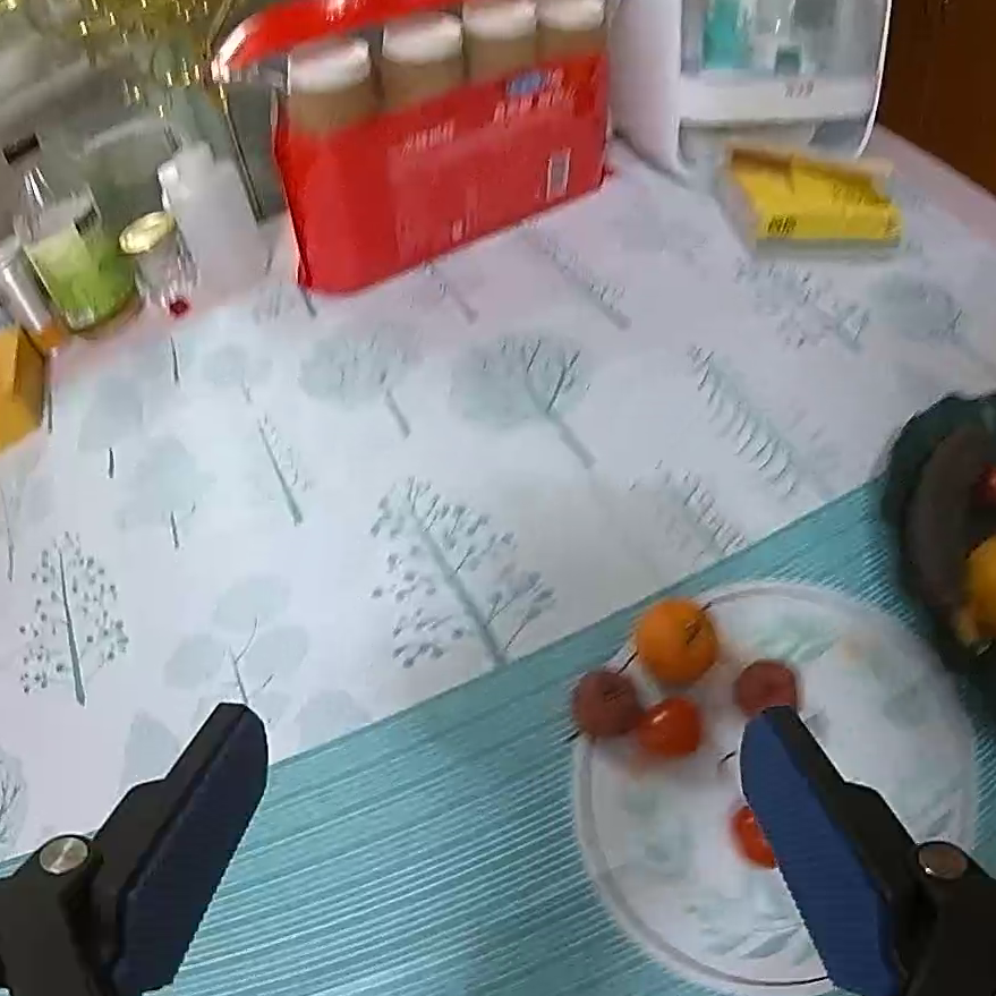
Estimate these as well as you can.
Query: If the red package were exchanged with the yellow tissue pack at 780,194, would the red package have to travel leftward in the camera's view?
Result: no
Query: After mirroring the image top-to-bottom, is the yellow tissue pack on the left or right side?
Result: right
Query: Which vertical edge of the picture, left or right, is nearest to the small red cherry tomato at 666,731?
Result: right
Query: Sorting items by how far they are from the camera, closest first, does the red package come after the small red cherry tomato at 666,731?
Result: yes
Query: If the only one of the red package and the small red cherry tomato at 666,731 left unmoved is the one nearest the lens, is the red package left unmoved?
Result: no
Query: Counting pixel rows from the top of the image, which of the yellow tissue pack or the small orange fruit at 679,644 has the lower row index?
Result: the yellow tissue pack
